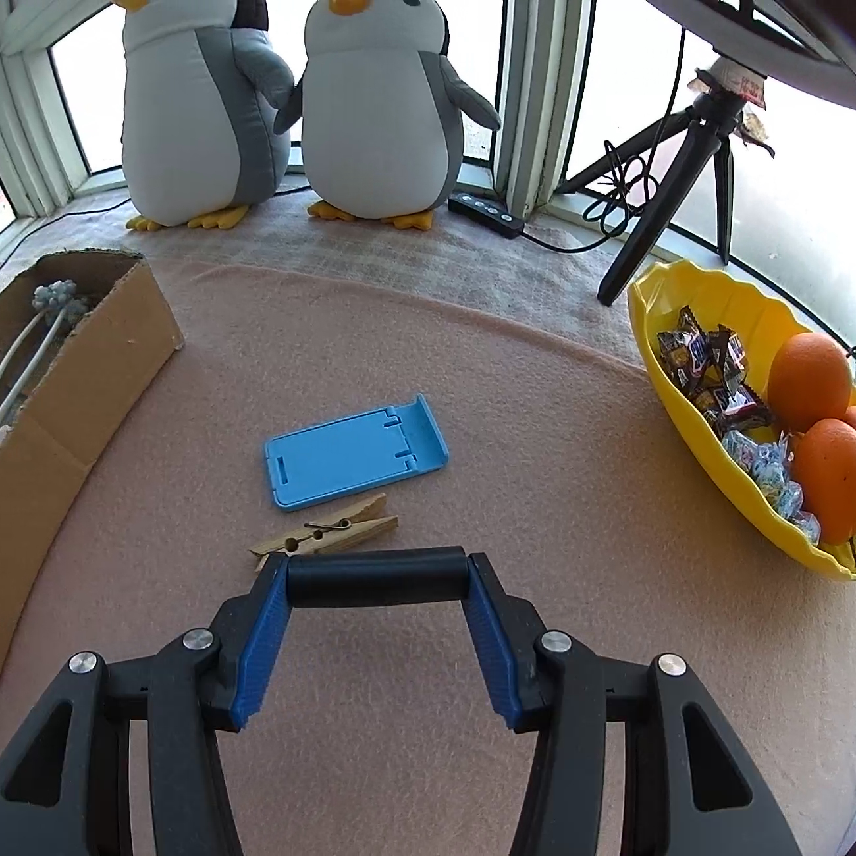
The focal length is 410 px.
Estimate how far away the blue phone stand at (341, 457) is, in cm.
18.0
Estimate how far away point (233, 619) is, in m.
0.09
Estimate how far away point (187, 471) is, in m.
0.18
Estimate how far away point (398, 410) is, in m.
0.19
